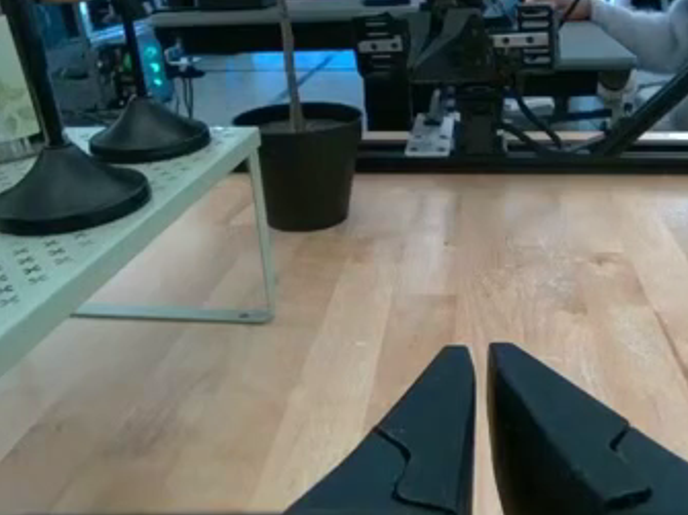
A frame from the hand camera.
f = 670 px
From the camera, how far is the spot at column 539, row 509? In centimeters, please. 7.6 cm.
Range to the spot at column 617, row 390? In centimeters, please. 38.6 cm.
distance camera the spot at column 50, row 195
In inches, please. 11.9 in.
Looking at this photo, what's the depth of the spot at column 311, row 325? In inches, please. 19.0 in.
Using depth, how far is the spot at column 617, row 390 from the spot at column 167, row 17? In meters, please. 0.986 m.
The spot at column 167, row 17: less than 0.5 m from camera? No.
